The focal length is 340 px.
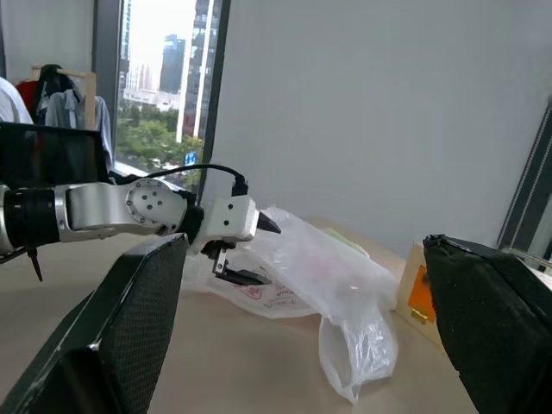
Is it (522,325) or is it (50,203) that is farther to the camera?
(50,203)

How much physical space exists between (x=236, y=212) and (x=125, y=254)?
0.277 m

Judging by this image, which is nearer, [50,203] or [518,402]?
[518,402]

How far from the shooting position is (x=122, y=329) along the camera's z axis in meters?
0.062

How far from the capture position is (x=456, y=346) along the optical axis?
81 millimetres

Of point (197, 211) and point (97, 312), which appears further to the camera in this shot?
point (197, 211)

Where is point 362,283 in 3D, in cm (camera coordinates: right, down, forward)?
(11.8, 9.9, 44.1)

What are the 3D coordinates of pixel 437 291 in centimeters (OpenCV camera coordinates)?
(4.5, 2.3, 9.1)

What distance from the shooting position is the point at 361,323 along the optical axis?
0.375 metres

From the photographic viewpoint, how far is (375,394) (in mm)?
303

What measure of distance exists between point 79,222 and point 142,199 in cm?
6.1

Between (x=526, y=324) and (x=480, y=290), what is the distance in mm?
12

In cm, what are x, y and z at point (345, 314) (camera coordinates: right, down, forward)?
(8.1, 11.9, 37.6)

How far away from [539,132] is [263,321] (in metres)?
0.837

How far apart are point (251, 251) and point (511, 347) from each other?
0.338 meters

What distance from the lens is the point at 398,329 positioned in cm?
40.3

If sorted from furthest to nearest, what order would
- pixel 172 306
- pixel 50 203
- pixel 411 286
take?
pixel 411 286 > pixel 50 203 > pixel 172 306

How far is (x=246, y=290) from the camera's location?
16.67 inches

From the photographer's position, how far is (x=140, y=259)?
0.245 feet

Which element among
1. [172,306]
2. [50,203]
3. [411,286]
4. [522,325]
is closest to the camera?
[522,325]

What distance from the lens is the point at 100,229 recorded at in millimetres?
331

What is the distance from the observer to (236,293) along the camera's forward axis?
418 millimetres

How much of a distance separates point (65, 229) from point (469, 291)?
34.5 cm
